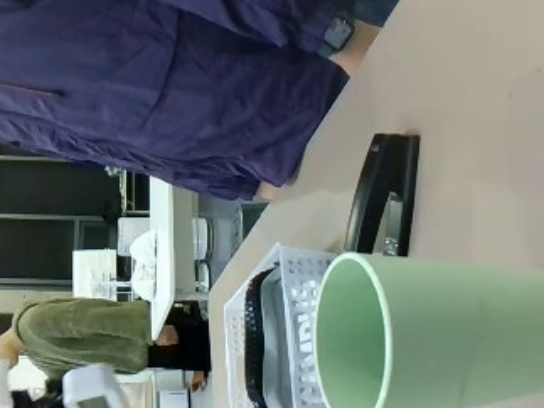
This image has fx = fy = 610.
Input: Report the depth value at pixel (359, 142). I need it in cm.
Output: Approximately 65.3 cm
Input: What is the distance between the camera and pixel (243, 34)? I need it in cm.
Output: Approximately 70.4 cm
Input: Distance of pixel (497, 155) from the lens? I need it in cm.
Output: Approximately 42.3 cm
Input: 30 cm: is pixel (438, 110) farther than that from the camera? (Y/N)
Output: Y
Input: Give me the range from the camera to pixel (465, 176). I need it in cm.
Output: Approximately 46.1 cm
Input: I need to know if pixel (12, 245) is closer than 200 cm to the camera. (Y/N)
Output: N
